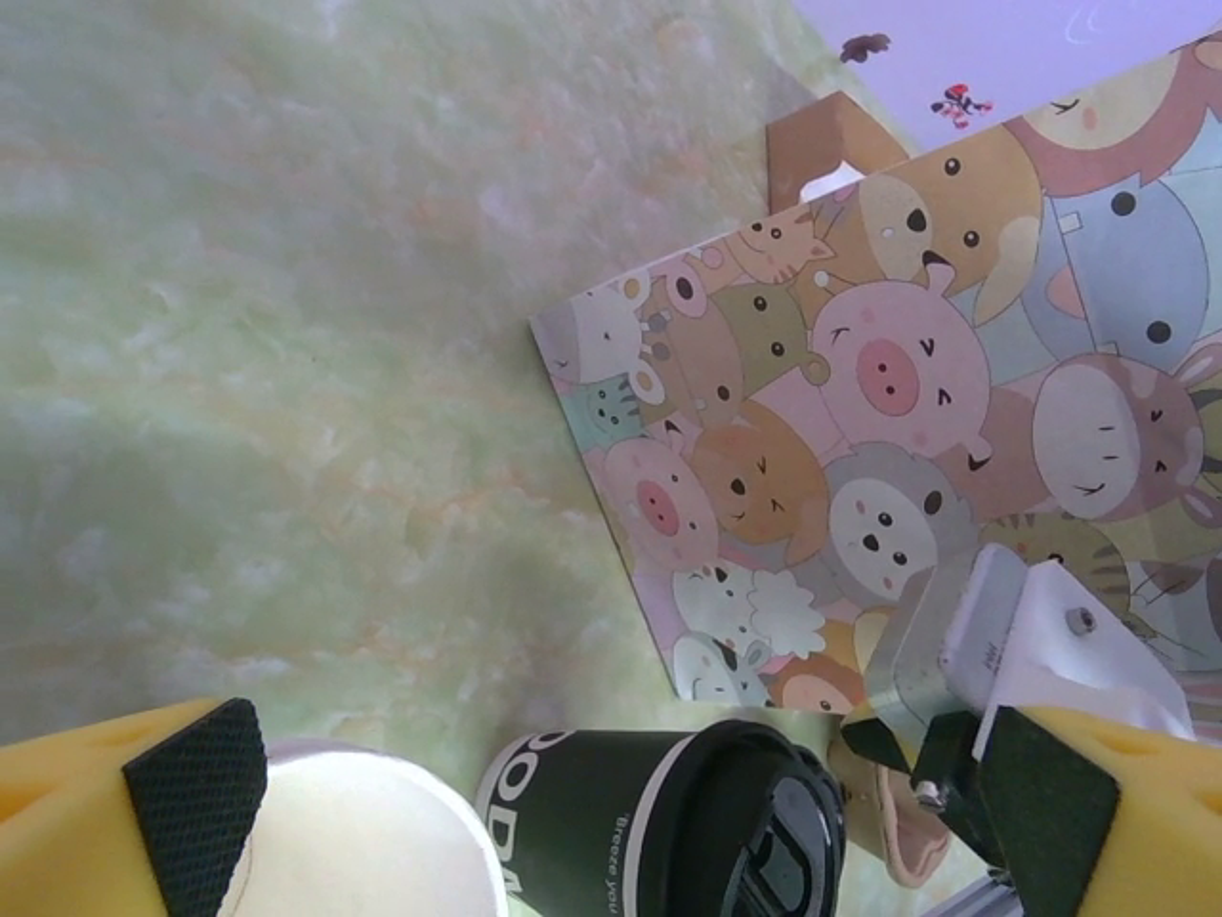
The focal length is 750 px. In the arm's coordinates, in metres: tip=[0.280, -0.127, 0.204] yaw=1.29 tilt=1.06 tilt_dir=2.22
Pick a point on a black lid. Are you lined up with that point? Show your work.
Black lid: at (757, 851)
Going straight down, the gripper lands at: (162, 666)
Gap right in the image ≈ 0.126 m
Gap up in the image ≈ -0.048 m
Image right, in the arm's axes = (cos(yaw), sin(yaw)) = (cos(1.29), sin(1.29)) = (0.277, 0.961)
Image up, in the arm's axes = (-sin(yaw), cos(yaw)) = (-0.961, 0.277)
Move = gap right · image right + gap up · image up = 0.126 · (0.277, 0.961) + (-0.048) · (-0.961, 0.277) = (0.081, 0.108) m
New position = tip + move = (0.280, -0.127) + (0.081, 0.108) = (0.361, -0.019) m
Length of the move = √(0.081² + 0.108²) = 0.135 m
Lined up (within 0.02 m)? 0.135 ≥ 0.02, so no
